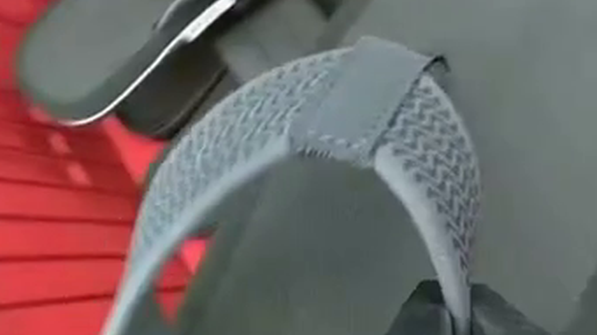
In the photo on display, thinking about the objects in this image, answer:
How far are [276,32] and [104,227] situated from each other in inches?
7.59

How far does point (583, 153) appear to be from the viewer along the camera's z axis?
13.3 centimetres

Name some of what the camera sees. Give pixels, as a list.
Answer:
- thong flip-flop (420,216)

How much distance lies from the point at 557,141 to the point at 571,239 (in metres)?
0.026

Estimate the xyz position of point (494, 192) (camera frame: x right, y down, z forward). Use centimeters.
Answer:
(5.1, 0.6, 14.3)

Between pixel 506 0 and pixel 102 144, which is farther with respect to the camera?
pixel 102 144

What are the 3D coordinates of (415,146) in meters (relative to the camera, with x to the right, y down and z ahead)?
(0.020, -0.004, 0.096)

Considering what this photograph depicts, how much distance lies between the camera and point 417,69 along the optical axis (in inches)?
4.26

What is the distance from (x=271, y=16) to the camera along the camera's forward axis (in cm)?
40.8

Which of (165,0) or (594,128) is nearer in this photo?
(594,128)

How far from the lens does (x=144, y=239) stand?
0.376ft

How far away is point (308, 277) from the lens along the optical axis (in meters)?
0.148

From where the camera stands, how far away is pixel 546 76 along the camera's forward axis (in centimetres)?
14.3

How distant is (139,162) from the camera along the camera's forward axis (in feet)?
1.667

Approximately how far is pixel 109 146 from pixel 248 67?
0.174m

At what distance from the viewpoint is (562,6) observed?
145 millimetres

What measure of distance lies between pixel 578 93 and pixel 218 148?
0.092 m
